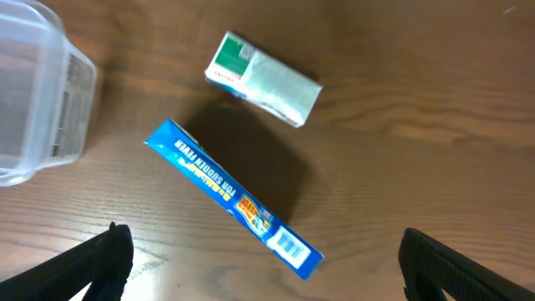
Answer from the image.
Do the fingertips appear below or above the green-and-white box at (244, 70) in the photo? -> In the photo, the fingertips are below the green-and-white box at (244, 70).
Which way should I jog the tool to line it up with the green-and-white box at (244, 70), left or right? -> Should be left.
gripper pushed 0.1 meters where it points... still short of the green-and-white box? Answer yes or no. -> yes
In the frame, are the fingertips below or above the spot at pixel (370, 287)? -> In the frame, the fingertips are above the spot at pixel (370, 287).
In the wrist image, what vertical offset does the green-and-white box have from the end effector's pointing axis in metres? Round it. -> I'd say 0.03 meters up.
